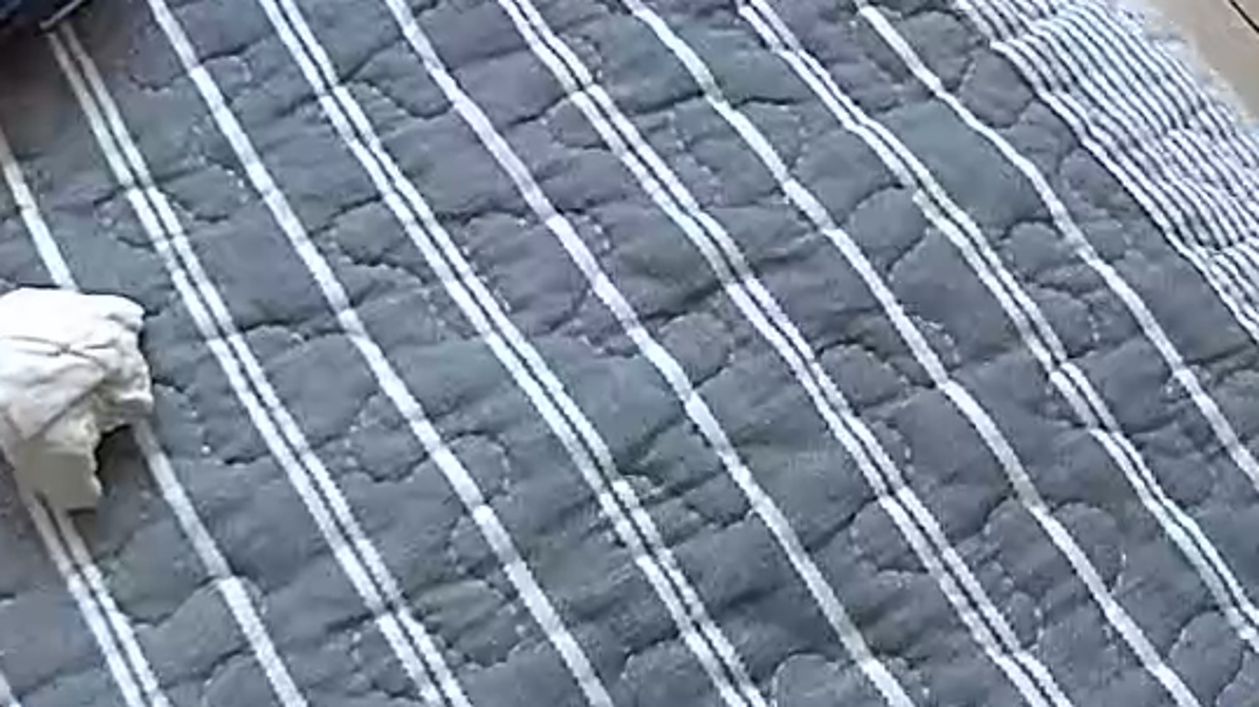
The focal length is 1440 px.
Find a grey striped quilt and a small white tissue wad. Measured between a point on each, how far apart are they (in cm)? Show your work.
Grey striped quilt: pixel (506, 637), depth ~ 23.3 cm
Small white tissue wad: pixel (57, 385), depth ~ 23.2 cm
Gap in the image plane ~ 8.6 cm
Depth gap = 23.3 - 23.2 = 0.1 cm
Total distance = sqrt(gap in the image plane**2 + depth gap**2) = sqrt(8.6**2 + 0.1**2) = 8.6 cm
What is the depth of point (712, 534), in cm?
24.4
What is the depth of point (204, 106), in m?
0.28
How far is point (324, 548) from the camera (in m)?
0.24
